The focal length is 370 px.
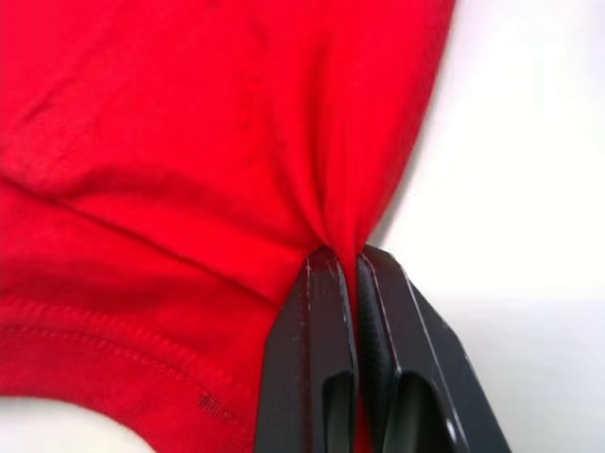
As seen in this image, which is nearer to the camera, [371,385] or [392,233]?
[371,385]

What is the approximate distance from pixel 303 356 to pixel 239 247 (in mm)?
41

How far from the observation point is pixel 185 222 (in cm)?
9.7

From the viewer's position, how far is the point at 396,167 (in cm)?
8.8

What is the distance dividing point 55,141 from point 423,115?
102mm

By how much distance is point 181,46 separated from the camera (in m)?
0.110

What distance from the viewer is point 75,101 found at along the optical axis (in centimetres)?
10.9

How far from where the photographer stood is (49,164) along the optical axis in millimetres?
102

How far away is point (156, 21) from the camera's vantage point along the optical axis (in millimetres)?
113

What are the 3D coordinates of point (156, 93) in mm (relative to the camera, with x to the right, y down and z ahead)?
(-42, -38, 107)

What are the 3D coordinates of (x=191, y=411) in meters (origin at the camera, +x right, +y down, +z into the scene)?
(-0.026, 0.043, 0.085)

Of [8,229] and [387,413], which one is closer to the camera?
[387,413]

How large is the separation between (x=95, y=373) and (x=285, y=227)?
5.9 cm

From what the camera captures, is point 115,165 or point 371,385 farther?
point 115,165

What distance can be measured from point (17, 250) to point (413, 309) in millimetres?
101

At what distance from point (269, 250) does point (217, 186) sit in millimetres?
22

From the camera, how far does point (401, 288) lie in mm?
71

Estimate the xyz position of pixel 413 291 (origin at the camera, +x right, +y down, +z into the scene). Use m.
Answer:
(0.021, 0.012, 0.071)

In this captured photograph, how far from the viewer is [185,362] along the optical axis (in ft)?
0.291

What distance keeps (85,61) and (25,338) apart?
0.081 meters

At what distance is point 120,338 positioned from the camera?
92mm
